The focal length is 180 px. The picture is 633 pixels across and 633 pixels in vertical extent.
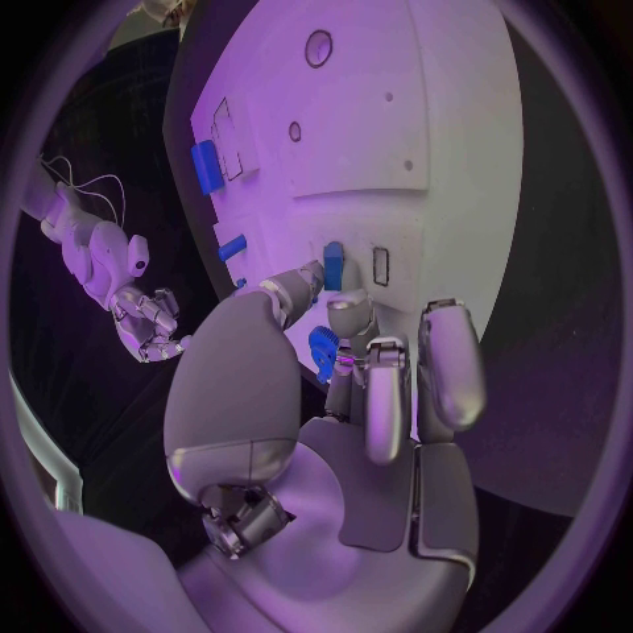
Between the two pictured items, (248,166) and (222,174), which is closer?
(248,166)

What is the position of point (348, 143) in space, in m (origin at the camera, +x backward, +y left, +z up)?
(-0.089, -0.017, 0.084)

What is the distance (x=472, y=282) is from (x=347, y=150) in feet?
0.325

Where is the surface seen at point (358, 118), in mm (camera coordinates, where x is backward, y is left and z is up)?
(-78, -22, 91)

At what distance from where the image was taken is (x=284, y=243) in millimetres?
184

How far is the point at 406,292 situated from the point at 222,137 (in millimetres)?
222

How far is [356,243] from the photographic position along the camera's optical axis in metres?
0.123

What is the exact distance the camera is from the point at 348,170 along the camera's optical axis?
0.322 feet

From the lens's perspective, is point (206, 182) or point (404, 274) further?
point (206, 182)

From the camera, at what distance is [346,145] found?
9.1cm

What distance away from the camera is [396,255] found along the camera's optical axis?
0.108 meters

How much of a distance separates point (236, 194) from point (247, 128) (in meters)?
0.079

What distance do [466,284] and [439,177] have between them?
0.052 metres

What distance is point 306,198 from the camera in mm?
137

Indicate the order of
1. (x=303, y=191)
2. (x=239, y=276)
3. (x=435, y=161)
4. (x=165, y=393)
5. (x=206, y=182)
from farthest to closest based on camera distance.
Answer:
(x=165, y=393), (x=239, y=276), (x=206, y=182), (x=303, y=191), (x=435, y=161)

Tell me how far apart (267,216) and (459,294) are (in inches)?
7.33

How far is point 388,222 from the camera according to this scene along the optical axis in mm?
102

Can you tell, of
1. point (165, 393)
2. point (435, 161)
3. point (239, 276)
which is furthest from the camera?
point (165, 393)

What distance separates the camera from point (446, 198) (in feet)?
0.246

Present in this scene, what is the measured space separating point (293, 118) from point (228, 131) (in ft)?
0.284

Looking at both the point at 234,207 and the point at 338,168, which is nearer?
the point at 338,168

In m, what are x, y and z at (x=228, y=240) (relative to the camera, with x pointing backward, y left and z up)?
(-0.249, 0.140, 0.095)

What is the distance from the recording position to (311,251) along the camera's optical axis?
0.158 meters
